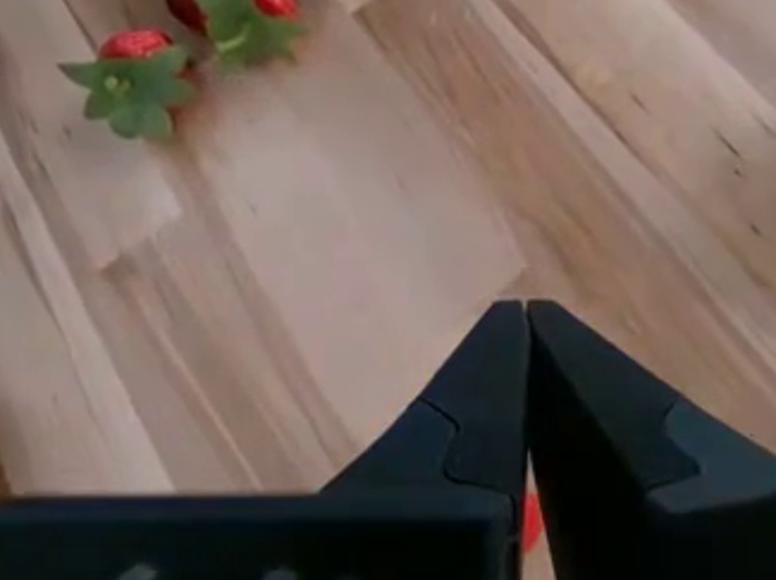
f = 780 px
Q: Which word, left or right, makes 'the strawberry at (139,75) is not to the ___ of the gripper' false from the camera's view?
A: Left
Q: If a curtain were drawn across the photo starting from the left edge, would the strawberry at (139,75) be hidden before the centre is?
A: Yes
